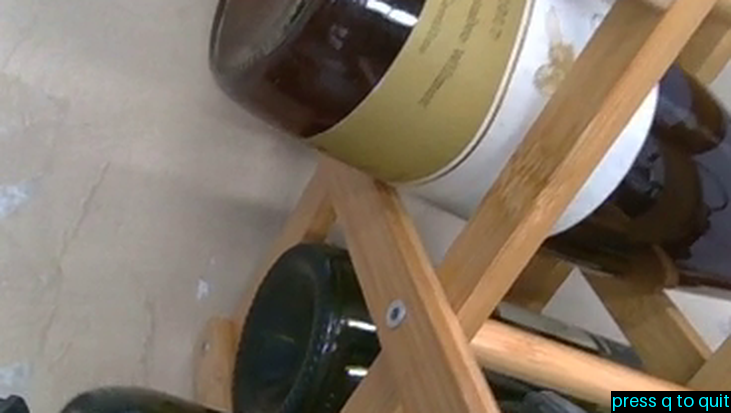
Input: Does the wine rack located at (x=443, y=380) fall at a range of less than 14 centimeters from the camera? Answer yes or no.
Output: No.
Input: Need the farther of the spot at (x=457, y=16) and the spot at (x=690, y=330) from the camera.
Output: spot at (x=690, y=330)
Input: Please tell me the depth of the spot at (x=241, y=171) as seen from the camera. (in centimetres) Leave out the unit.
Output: 37.5
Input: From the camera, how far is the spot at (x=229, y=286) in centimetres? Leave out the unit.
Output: 36.2
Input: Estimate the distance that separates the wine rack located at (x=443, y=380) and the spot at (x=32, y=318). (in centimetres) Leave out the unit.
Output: 19.2
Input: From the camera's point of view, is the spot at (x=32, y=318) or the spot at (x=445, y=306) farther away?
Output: spot at (x=32, y=318)
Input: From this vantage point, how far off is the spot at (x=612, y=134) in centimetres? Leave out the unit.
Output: 19.7
